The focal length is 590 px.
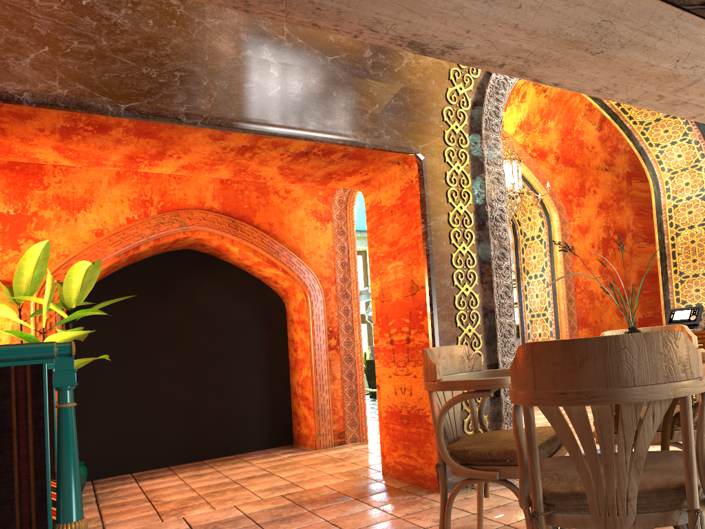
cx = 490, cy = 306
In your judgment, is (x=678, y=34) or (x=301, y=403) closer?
(x=678, y=34)

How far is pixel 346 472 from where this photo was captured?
5.78 metres

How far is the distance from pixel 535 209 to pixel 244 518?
278 inches

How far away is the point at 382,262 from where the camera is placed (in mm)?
5361

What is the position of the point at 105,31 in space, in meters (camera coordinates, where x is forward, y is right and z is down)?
(3.52, -2.36, -1.65)

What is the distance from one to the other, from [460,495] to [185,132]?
3244 mm

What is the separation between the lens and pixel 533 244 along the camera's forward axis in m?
10.3

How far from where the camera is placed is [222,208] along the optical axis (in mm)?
6835

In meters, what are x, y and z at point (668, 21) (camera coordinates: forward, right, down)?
(2.64, 0.76, -1.29)

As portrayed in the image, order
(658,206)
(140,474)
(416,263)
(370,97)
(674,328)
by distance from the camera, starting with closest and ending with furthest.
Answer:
(674,328), (370,97), (416,263), (140,474), (658,206)

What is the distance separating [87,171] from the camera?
20.0 ft

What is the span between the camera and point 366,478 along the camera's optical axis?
17.8 ft

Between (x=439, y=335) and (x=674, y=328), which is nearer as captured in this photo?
(x=674, y=328)

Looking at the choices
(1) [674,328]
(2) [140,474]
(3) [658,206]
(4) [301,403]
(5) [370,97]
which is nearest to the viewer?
(1) [674,328]

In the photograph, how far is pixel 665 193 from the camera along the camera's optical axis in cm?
808

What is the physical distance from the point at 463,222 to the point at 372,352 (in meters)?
9.07

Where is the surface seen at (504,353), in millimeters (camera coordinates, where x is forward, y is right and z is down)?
(4941, 95, 391)

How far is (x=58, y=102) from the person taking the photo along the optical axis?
3358 mm

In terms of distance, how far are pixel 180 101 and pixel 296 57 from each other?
0.89 metres

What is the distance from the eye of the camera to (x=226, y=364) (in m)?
7.47

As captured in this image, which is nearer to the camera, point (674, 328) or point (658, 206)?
point (674, 328)

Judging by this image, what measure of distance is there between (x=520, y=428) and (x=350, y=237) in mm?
6096

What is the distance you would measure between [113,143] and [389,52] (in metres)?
2.07
